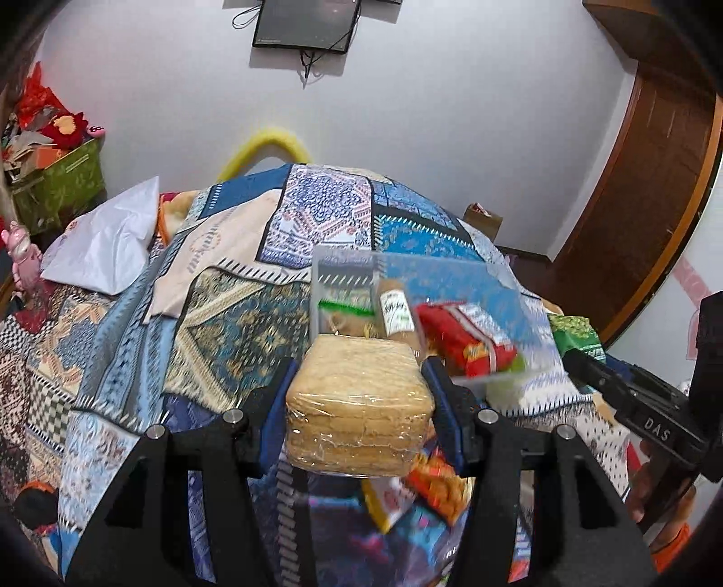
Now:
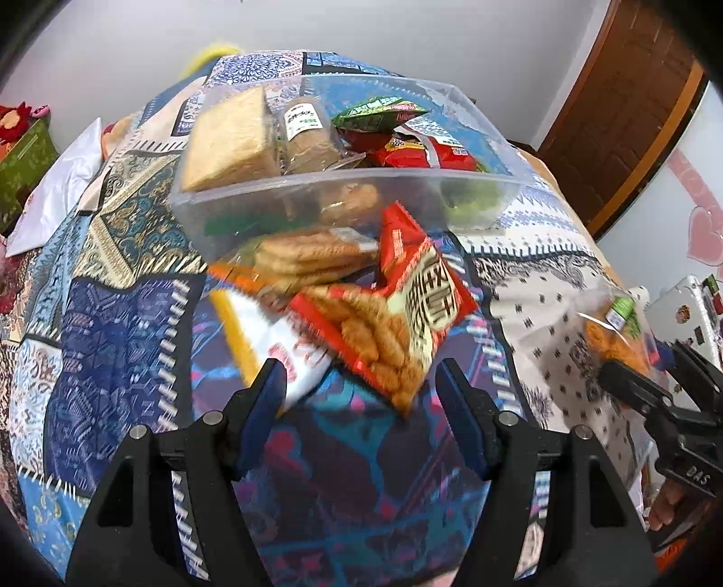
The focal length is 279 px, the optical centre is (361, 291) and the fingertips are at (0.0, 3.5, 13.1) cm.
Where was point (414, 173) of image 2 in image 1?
[479, 378]
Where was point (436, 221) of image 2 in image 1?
[480, 393]
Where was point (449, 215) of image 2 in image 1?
[488, 387]
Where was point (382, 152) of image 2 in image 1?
[461, 358]
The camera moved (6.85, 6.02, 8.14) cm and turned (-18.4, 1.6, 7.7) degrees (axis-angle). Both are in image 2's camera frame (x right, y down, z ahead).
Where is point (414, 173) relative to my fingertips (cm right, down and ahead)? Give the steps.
Match in image 1: (479, 378)
Lens distortion: too large to triangulate
Depth ≈ 15.0 cm
Right of the camera ≈ 3.1 cm
Down from the camera ≈ -6.9 cm
From the fingertips = (right, down, depth) - fingertips = (3.1, -6.9, 15.0) - (0.0, 3.5, 13.1) = (3.1, -10.4, 1.9) cm
Between the fingers? no
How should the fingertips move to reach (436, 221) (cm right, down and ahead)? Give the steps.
Match in image 1: (480, 393)
Lens distortion: too large to triangulate
Depth ≈ 20.5 cm
Right of the camera ≈ 5.8 cm
Down from the camera ≈ -5.5 cm
From the fingertips = (right, down, depth) - fingertips = (5.8, -5.5, 20.5) - (0.0, 3.5, 13.1) = (5.8, -9.0, 7.4) cm
Between the fingers? no
